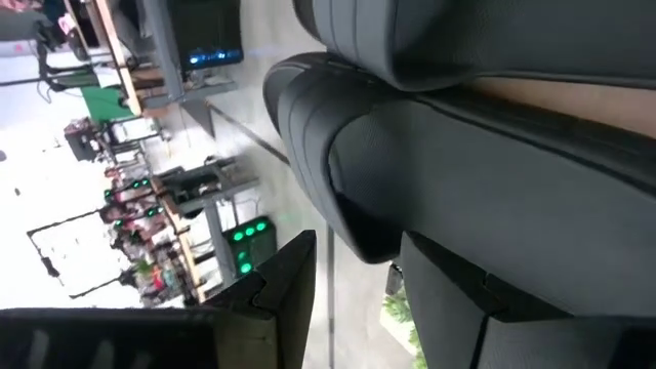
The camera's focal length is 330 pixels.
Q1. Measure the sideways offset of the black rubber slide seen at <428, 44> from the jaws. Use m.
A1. 0.026 m to the right

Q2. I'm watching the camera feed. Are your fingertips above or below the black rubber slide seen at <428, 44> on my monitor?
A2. below

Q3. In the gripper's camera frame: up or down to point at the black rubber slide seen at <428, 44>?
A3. up

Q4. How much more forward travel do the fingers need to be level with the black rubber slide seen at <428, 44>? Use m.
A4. ~0.037 m

